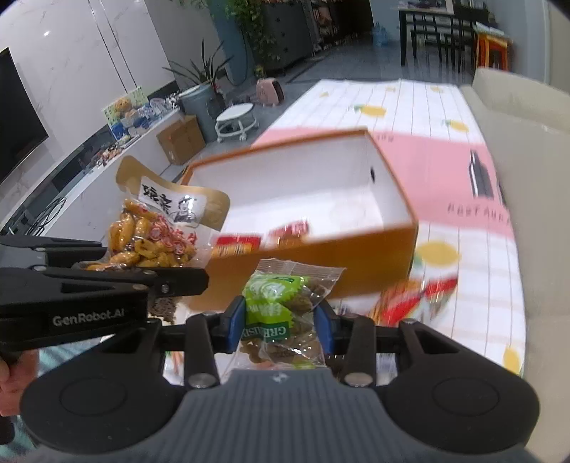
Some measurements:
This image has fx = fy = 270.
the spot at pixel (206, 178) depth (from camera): 44 cm
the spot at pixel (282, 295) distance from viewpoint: 13 cm
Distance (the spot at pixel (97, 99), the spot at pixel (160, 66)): 63 cm
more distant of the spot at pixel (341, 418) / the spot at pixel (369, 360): the spot at pixel (369, 360)
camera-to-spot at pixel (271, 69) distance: 267 cm
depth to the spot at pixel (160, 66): 163 cm
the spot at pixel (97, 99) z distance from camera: 127 cm
